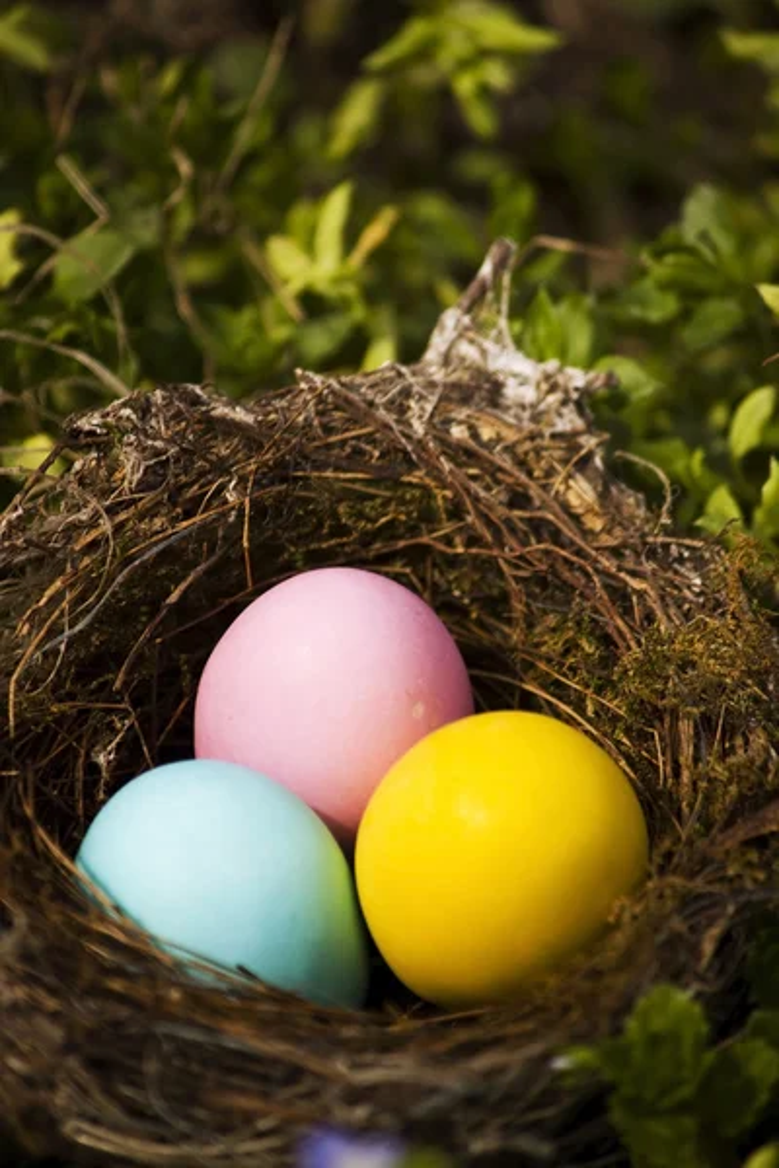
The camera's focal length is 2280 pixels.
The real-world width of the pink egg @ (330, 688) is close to 1.8 in.
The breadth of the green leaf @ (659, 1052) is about 0.5 in.
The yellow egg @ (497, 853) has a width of 1.8 in.
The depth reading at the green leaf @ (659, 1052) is 12.1 in.
